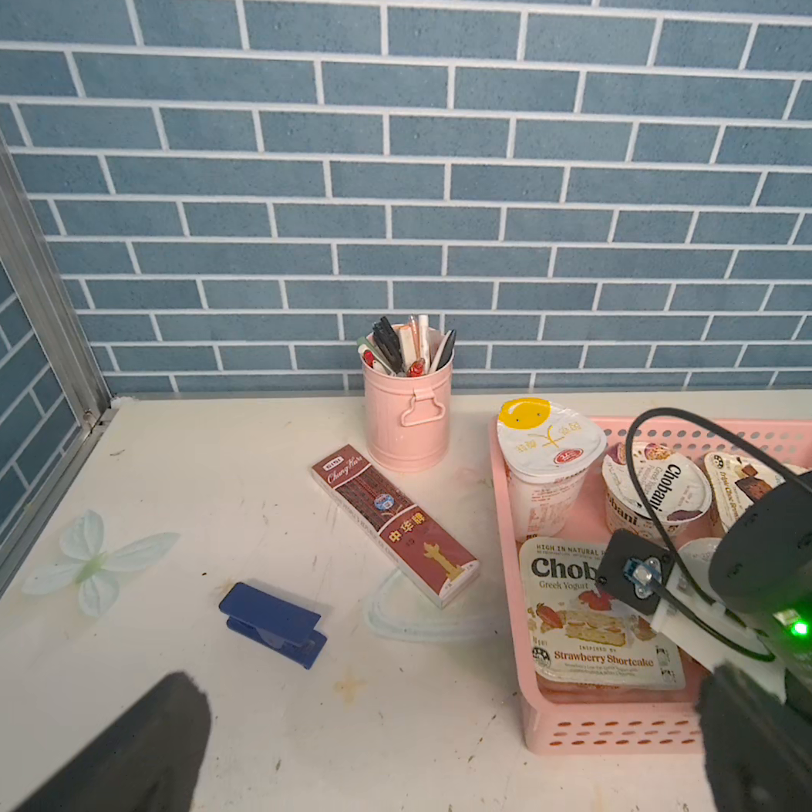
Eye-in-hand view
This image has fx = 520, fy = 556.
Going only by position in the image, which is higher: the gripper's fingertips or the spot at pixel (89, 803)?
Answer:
The gripper's fingertips
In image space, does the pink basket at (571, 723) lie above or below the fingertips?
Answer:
Below
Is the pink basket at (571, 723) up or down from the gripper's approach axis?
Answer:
Down
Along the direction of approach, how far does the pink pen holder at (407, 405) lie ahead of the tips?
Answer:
14.8 in
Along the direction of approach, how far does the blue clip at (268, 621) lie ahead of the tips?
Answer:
8.2 in
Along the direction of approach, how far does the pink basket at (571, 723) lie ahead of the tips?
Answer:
5.1 in
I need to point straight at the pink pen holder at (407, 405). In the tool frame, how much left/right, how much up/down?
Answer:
Left by 1.6 in, then down by 6.2 in
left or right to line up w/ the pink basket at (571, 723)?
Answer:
Right
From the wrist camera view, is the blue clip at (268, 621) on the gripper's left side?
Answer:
Yes
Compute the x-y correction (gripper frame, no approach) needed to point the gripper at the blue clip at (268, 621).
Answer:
Left by 5.3 in, then down by 9.3 in
